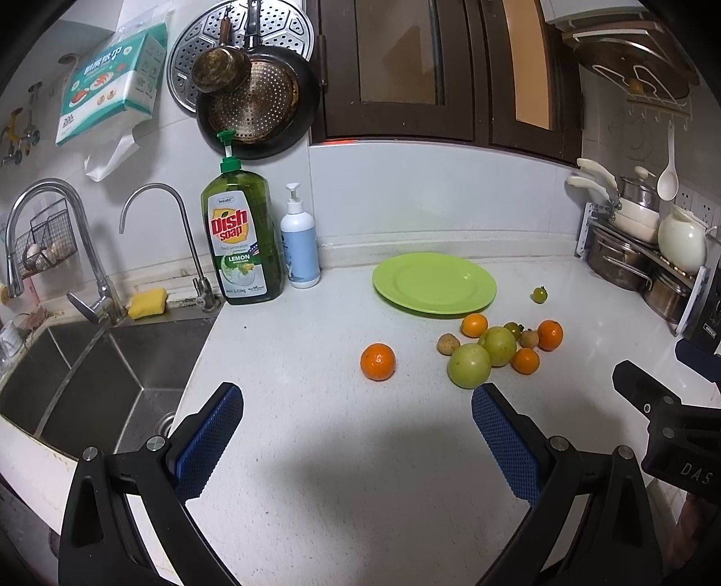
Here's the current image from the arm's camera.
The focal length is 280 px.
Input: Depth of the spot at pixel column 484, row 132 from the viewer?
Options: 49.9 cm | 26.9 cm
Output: 49.9 cm
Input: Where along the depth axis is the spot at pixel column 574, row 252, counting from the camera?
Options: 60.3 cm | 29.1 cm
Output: 60.3 cm
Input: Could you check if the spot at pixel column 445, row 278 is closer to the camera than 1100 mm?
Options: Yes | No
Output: Yes
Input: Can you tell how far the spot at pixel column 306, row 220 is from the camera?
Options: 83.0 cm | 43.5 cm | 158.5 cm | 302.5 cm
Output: 43.5 cm
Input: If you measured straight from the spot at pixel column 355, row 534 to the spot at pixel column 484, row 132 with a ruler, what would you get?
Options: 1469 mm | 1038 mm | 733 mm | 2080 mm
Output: 733 mm
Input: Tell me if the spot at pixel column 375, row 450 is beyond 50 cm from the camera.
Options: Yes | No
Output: No
